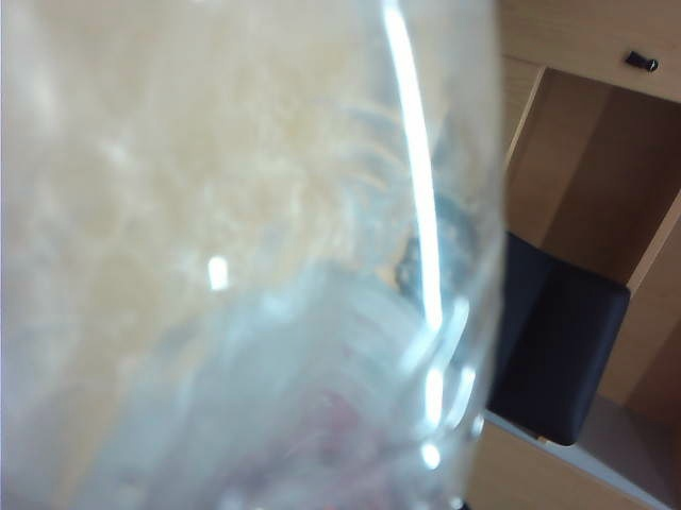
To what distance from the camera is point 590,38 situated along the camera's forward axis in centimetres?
109.7

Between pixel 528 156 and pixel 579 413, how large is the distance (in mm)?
740

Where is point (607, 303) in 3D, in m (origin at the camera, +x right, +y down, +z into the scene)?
(0.517, 0.099, 0.965)

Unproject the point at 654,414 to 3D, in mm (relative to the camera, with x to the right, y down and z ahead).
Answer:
(987, 517, 1552)

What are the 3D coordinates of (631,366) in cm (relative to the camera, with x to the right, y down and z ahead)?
(89.2, 35.3, 152.2)

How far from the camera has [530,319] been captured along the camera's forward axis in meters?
1.007

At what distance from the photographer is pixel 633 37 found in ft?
3.473

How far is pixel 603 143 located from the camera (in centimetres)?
131.1

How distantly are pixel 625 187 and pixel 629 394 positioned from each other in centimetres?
69.3

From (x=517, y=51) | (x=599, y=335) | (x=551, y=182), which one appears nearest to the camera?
(x=599, y=335)

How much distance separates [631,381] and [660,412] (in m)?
0.140

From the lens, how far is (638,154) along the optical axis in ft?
4.207

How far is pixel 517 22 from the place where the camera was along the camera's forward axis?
3.761 ft

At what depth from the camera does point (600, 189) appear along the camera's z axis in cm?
135.5

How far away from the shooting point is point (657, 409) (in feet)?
5.063

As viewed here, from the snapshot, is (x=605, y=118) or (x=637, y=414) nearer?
(x=605, y=118)

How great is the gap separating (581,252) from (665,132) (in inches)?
15.19

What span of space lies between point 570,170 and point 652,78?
341 mm

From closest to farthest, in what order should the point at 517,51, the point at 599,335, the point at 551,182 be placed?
1. the point at 599,335
2. the point at 517,51
3. the point at 551,182

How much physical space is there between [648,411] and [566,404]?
800mm

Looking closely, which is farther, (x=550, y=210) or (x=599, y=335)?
(x=550, y=210)

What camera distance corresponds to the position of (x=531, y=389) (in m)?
1.005

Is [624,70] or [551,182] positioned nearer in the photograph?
[624,70]
